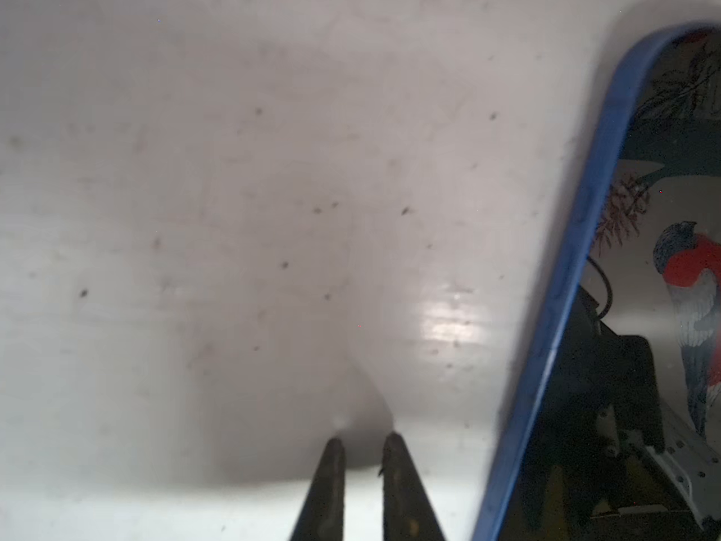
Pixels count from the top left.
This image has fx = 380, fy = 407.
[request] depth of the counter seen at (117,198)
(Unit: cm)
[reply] The camera is 7.1 cm from the counter seen at (117,198).
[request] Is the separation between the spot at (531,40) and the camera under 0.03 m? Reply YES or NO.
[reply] NO
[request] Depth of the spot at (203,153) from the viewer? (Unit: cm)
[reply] Roughly 6.9 cm from the viewpoint.
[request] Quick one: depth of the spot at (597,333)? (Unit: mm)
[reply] I'd estimate 89 mm.
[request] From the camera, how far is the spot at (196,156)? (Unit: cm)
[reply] Around 6.9 cm.
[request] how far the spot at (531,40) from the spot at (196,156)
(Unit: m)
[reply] They're about 0.066 m apart.
